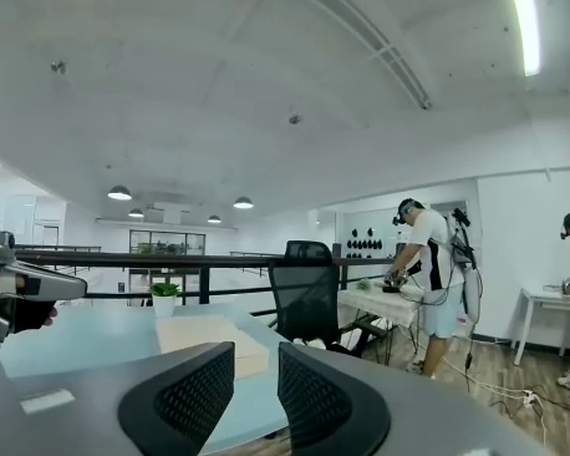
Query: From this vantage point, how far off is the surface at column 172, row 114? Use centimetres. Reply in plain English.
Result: In this image, the depth of the surface at column 172, row 114 is roughly 282.8 centimetres.
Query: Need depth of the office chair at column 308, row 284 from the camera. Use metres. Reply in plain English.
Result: The distance from the camera to the office chair at column 308, row 284 is 1.207 metres.
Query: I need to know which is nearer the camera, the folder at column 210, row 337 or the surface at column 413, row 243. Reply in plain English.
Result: Weighing the folder at column 210, row 337 against the surface at column 413, row 243 for camera distance, the nearer is the folder at column 210, row 337.
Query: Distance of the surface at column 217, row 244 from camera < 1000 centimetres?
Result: Yes
